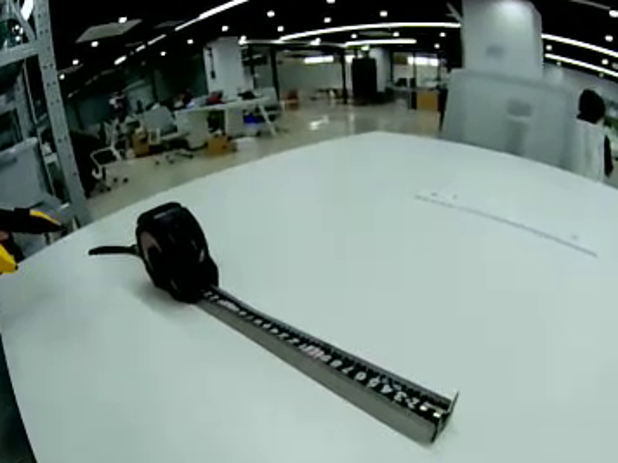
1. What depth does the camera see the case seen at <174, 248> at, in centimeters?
The camera is 31.9 cm from the case seen at <174, 248>.
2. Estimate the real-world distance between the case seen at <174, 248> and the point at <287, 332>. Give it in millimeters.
134 mm
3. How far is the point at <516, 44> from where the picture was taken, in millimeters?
Roughly 3595 mm.
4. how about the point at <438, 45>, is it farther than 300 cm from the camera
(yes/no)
yes
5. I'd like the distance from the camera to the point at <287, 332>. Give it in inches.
The point at <287, 332> sits about 10.4 in away.
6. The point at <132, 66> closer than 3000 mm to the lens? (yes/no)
no
